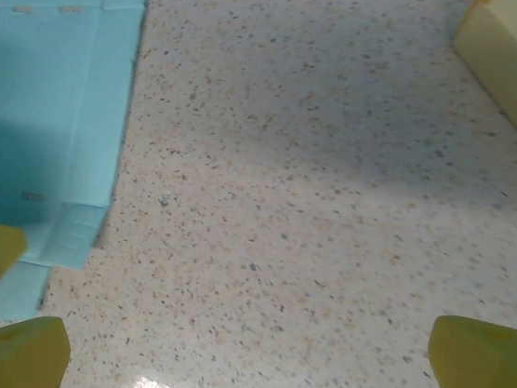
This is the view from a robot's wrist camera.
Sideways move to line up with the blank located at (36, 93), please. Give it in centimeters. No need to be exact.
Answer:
left 16
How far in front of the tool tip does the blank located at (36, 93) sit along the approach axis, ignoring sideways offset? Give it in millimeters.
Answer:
214
